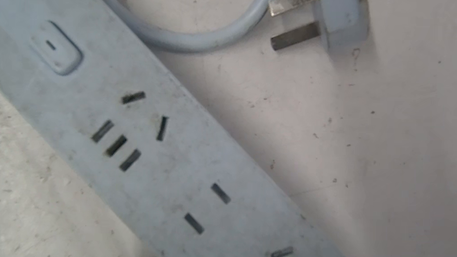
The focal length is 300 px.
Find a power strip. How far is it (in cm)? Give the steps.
Position in the image: (29, 23)
Edge pixels: (110, 207), (208, 114)
Size in pixels = sqrt((208 - 110)**2 + (207 - 114)**2) = 135 px
Physical size ~ 4.3 cm
Depth = focal length * physical size / size in pixels = 300 * 4.3 / 135 = 9.6 cm
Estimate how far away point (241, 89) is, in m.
0.14
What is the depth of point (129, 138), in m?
0.10
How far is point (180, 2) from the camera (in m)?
0.13
